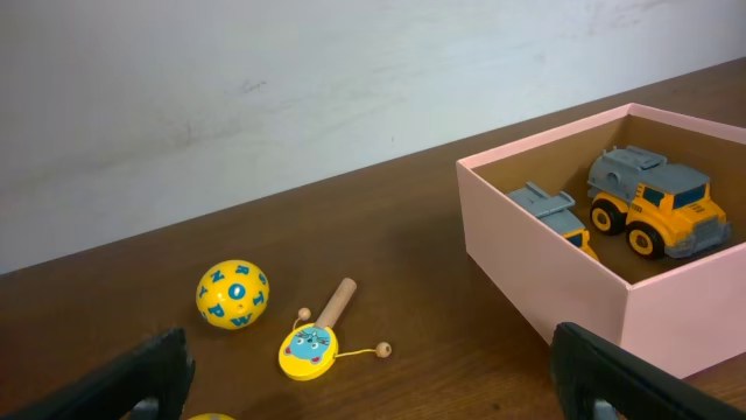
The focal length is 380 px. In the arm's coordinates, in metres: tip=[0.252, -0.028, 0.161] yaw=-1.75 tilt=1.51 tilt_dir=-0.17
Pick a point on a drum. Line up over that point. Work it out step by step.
Drum: pixel (310, 349)
Spot straight below the gripper: below the image
Gap right in the image ≈ -0.087 m
Gap up in the image ≈ 0.147 m
Image right, in the arm's axes = (cos(yaw), sin(yaw)) = (cos(-1.75), sin(-1.75)) = (-0.178, -0.984)
Image up, in the arm's axes = (-sin(yaw), cos(yaw)) = (0.984, -0.178)
Move = gap right × image right + gap up × image up = -0.087 × (-0.178, -0.984) + 0.147 × (0.984, -0.178) = (0.160, 0.059) m
New position = tip + move = (0.252, -0.028) + (0.160, 0.059) = (0.412, 0.031) m
Distance to move = √(0.160² + 0.059²) = 0.171 m
Lined up to begin with (within 0.02 m)? 0.171 ≥ 0.02, so no
